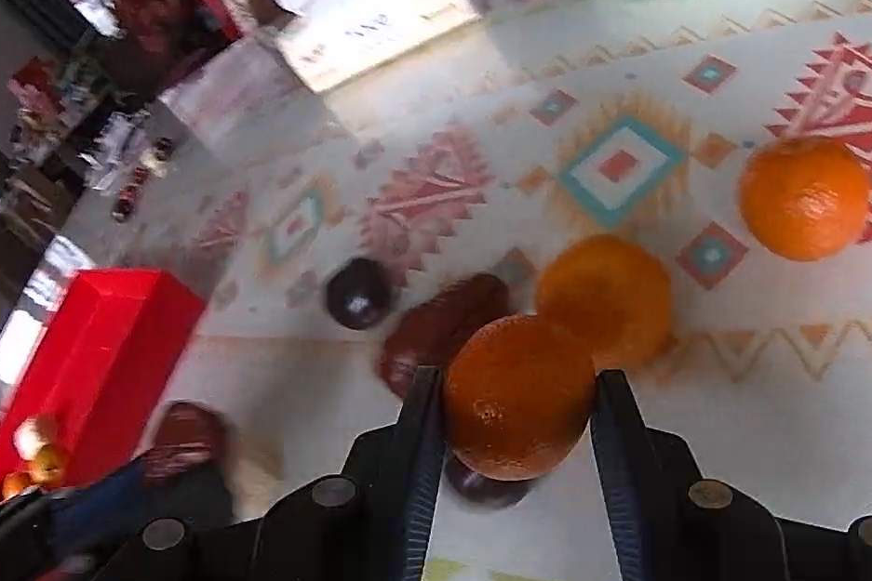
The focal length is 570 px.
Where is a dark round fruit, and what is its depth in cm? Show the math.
Location: (359, 293)
Edges: (359, 257), (359, 329)
Apparent size = 329 - 257 = 72 px
Real size ≈ 2.6 cm
Distance from the camera = focal length × real size / apparent size = 570 × 2.6 / 72 = 20.6 cm
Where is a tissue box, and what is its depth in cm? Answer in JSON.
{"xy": [359, 33], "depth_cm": 35.1}
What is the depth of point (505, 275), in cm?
19.7
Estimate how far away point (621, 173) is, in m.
0.201
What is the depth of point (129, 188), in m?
0.544
